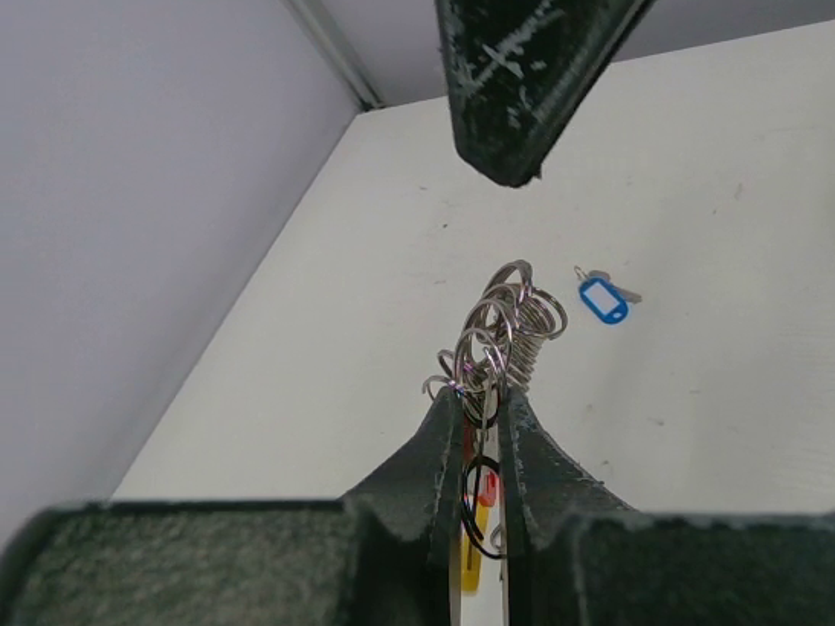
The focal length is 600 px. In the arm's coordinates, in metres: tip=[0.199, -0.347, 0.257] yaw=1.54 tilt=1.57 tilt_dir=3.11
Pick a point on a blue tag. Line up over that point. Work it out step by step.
Blue tag: pixel (599, 295)
Going straight down, the gripper lands at: (682, 624)
Gap right in the image: about -0.017 m
Gap up in the image: about 0.232 m
Image right, in the arm's axes = (cos(yaw), sin(yaw)) = (cos(1.54), sin(1.54)) = (0.031, 1.000)
Image up, in the arm's axes = (-sin(yaw), cos(yaw)) = (-1.000, 0.031)
Move = gap right * image right + gap up * image up = -0.017 * (0.031, 1.000) + 0.232 * (-1.000, 0.031) = (-0.233, -0.010) m
New position = tip + move = (0.199, -0.347) + (-0.233, -0.010) = (-0.034, -0.357) m
Length of the move = sqrt((-0.233)^2 + (-0.010)^2) = 0.233 m
Lined up to begin with (within 0.02 m)? 0.233 >= 0.02, so no
